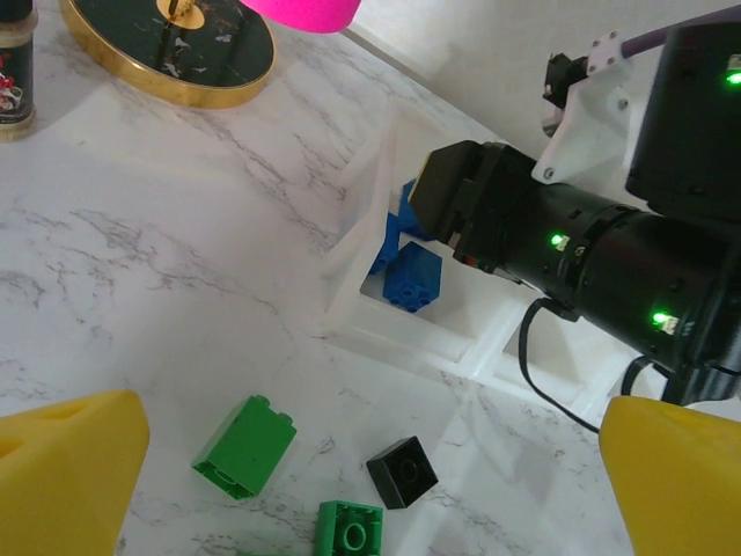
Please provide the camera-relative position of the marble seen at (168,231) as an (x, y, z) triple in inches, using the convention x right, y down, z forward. (-5.0, -1.1, 11.3)
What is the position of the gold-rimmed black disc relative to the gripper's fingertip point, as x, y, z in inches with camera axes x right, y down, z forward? (-4.7, -7.5, 9.8)
